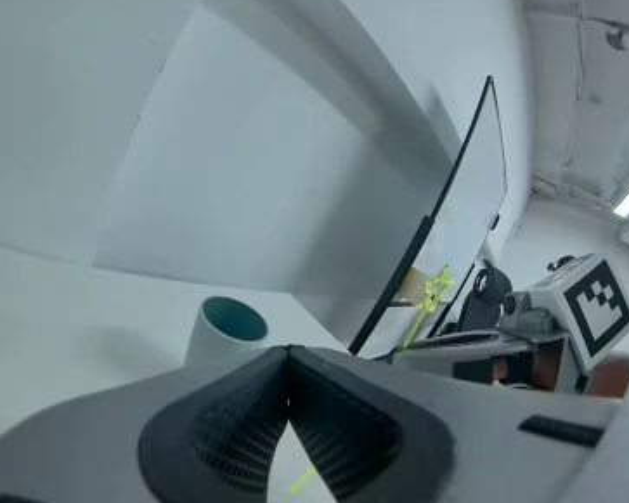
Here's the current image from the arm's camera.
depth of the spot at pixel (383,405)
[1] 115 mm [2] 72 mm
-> 2
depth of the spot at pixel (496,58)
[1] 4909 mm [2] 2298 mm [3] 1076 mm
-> 3
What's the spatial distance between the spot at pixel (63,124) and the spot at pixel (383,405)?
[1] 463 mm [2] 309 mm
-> 1
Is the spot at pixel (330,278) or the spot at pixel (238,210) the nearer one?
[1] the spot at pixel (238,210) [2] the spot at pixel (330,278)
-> 1
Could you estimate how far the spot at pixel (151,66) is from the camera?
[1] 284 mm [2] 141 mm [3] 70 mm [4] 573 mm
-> 1
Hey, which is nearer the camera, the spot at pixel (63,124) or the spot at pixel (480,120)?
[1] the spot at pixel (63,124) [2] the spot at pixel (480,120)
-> 1
